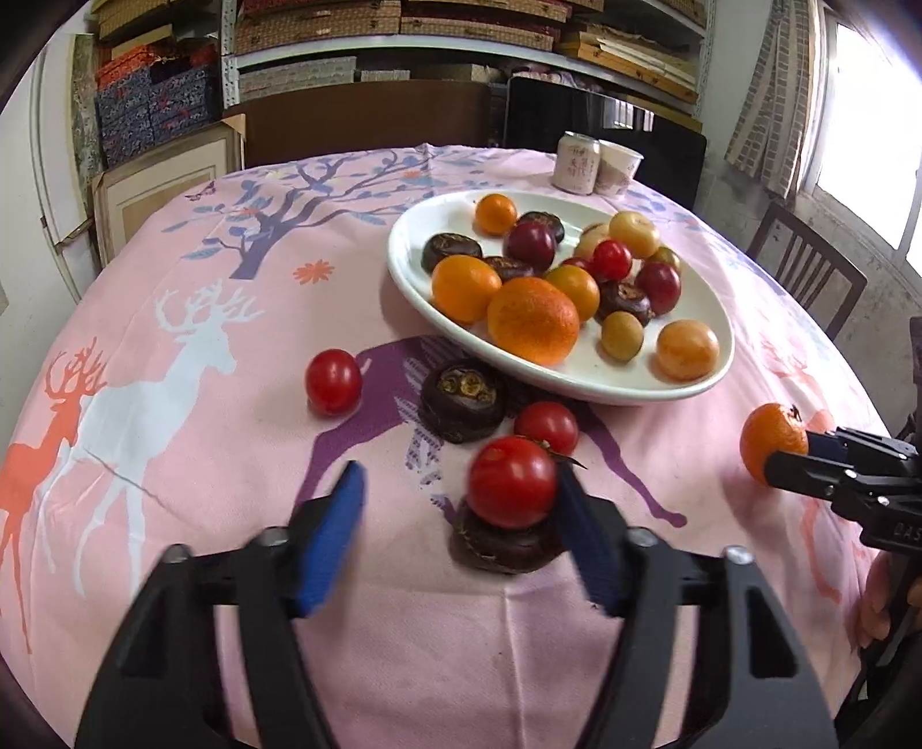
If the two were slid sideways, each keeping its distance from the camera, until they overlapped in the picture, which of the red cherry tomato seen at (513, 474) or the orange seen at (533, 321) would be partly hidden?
The orange.

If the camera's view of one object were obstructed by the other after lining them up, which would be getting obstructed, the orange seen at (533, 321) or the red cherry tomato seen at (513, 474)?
The orange.

